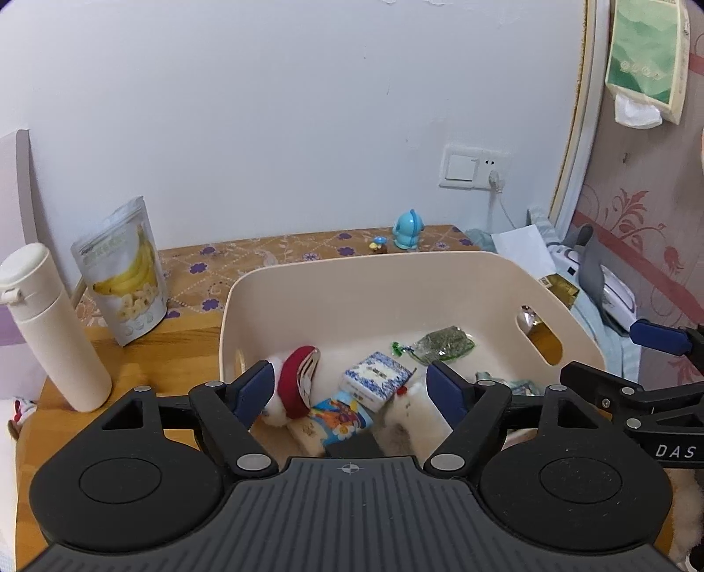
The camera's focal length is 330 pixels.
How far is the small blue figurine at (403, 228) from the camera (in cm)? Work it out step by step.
True size: about 4.7 cm
Edges: (393, 225), (420, 233)
Apparent size = sqrt((420 - 393)^2 + (233 - 225)^2) = 28 px
Depth = focal length * true size / apparent size = 330 * 4.7 / 28 = 55.4 cm
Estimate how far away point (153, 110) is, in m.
0.381
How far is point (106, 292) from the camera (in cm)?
29.6
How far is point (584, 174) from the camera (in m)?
0.636
